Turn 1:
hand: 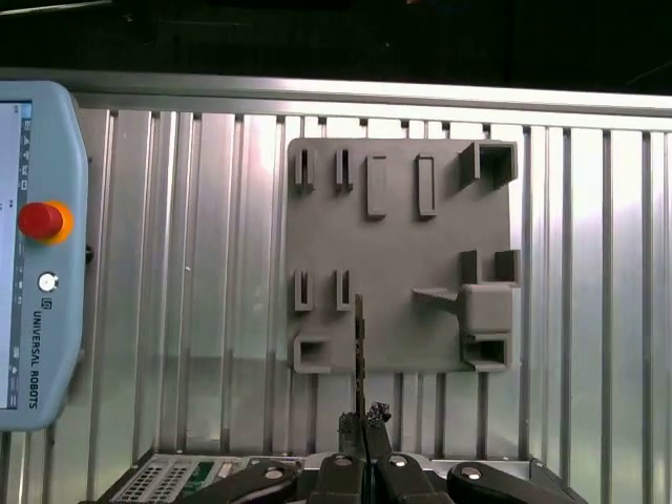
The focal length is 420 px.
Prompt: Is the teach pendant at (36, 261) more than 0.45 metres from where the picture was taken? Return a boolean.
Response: false

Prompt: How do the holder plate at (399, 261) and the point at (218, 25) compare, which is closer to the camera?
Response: The holder plate at (399, 261), I think.

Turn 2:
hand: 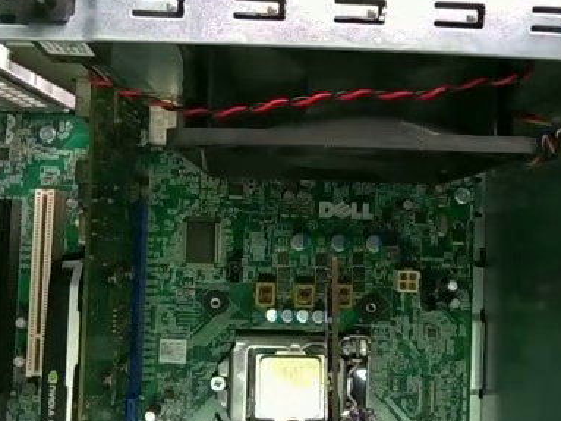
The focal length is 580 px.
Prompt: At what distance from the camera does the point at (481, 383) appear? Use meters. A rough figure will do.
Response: The camera is 0.28 metres from the point at (481, 383).

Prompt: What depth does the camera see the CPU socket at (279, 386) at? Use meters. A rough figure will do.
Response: 0.27 metres.

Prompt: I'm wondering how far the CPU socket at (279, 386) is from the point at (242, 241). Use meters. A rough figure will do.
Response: Looks like 0.07 metres.

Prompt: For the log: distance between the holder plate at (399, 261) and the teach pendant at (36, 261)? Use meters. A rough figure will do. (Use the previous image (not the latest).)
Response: Looks like 0.31 metres.

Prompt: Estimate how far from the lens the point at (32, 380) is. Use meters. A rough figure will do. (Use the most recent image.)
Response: Estimated at 0.28 metres.

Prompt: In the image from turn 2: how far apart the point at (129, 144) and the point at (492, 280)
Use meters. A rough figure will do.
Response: About 0.18 metres, straight-line.

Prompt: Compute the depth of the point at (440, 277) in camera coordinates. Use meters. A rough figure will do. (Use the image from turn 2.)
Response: Roughly 0.28 metres.

